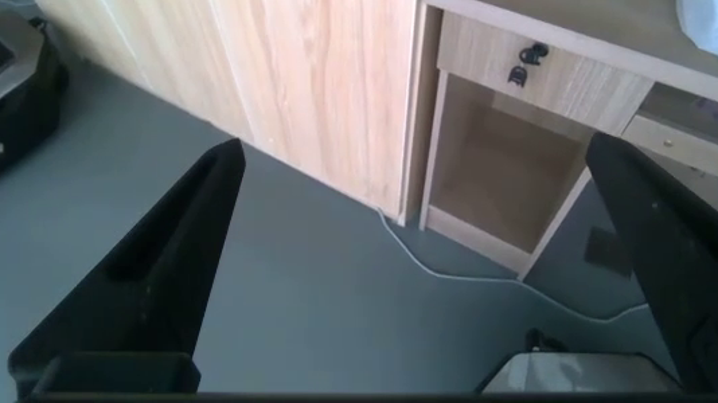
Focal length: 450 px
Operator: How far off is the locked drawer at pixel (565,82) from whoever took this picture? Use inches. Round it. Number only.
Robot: 25
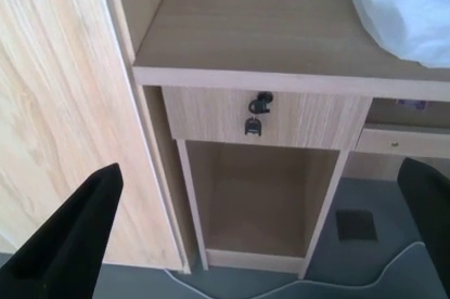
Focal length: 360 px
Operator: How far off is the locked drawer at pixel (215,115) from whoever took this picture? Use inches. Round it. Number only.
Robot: 21
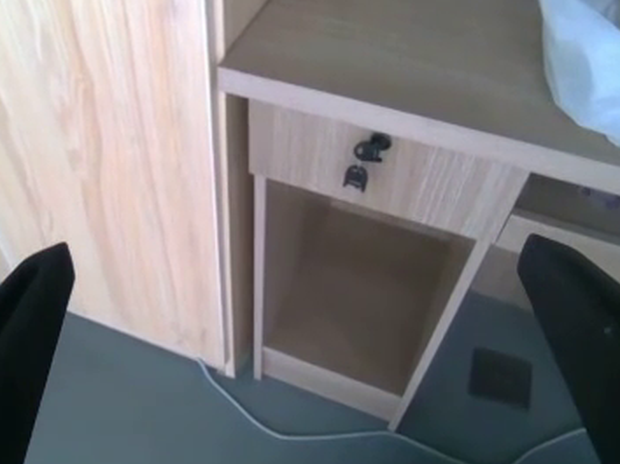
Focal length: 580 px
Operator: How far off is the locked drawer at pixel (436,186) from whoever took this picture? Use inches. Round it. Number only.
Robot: 24
